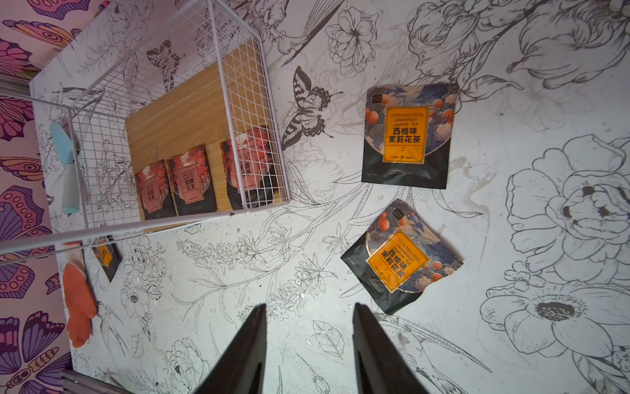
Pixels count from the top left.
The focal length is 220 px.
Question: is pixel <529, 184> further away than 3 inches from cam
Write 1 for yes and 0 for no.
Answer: 1

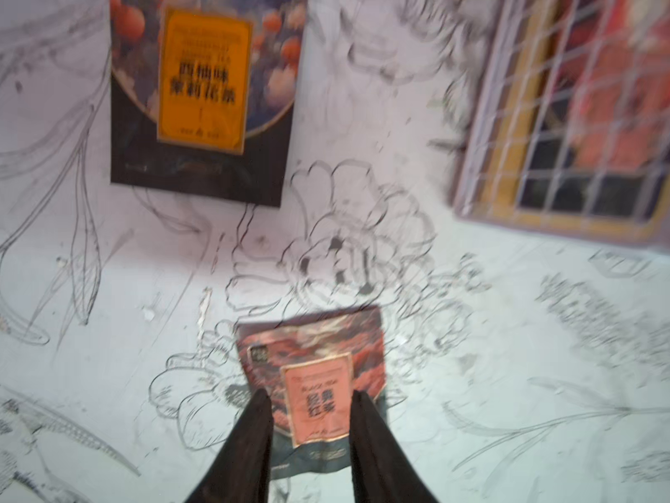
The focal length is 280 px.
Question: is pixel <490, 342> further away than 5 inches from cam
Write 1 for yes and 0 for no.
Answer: 1

